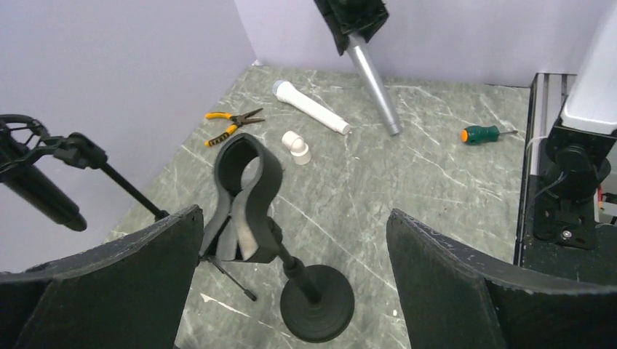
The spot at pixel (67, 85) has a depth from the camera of 52.3 centimetres.
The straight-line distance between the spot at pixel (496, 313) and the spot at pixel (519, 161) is 57.4 centimetres.
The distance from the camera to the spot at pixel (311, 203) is 57.5 centimetres.
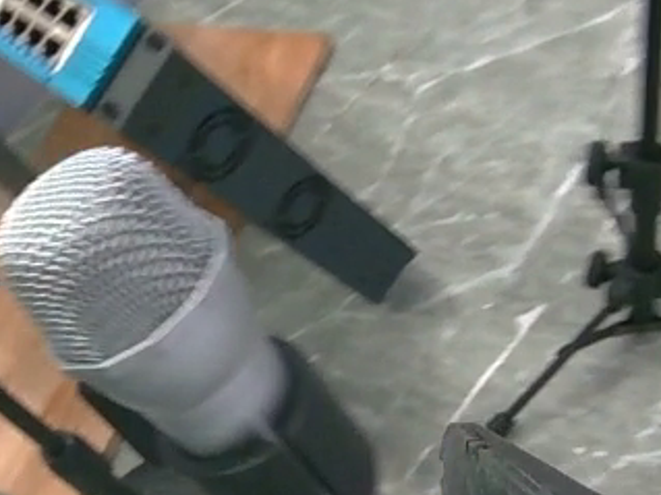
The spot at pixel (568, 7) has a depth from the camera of 72.2 centimetres.
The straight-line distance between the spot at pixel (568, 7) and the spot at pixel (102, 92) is 46.9 centimetres.
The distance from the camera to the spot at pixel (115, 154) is 19.0 centimetres.
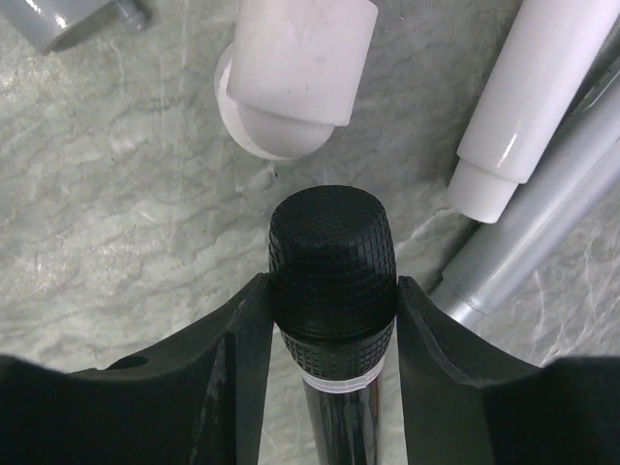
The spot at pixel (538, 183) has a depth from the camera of 17.2 centimetres.
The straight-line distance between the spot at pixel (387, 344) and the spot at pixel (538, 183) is 9.6 centimetres.
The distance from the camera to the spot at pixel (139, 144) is 15.1 centimetres.
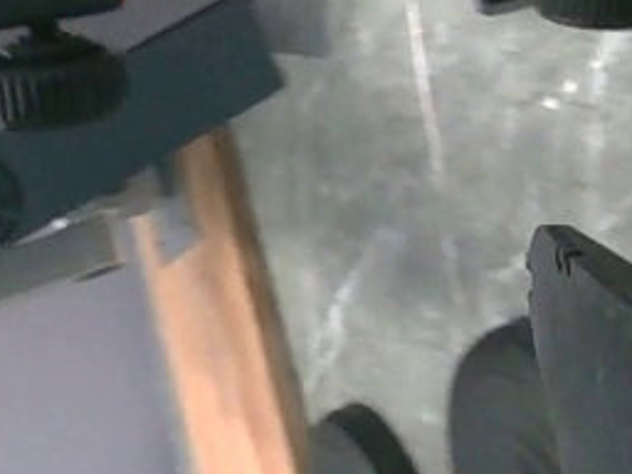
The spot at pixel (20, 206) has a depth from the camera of 38.7 centimetres.
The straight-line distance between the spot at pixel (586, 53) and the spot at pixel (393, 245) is 14.7 centimetres.
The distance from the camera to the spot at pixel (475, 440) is 33.9 centimetres.
